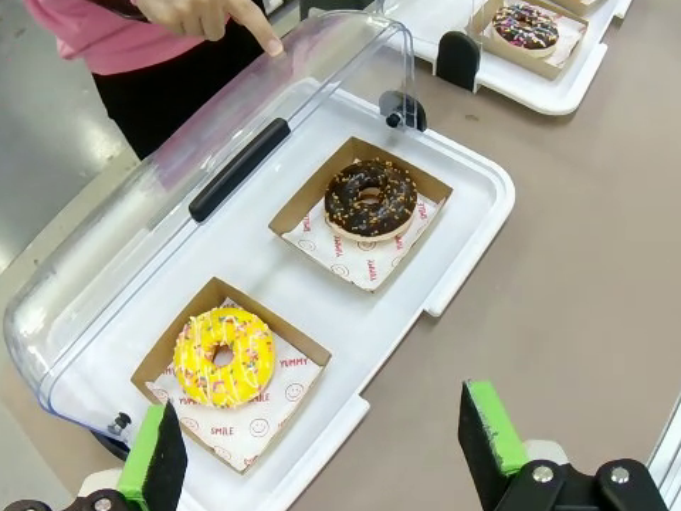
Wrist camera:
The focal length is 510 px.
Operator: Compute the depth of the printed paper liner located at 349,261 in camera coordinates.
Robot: It's roughly 51.1cm from the lens.
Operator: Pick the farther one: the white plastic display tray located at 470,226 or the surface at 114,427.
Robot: It would be the white plastic display tray located at 470,226.
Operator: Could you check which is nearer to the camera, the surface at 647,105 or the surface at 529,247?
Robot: The surface at 529,247 is nearer the lens.
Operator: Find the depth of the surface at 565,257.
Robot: I'd say 49.8cm.
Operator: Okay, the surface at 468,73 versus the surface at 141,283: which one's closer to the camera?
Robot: The surface at 141,283 sits closer.
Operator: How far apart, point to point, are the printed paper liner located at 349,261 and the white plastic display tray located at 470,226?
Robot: ~13.0cm
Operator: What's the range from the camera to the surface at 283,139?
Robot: That's 35.5cm.
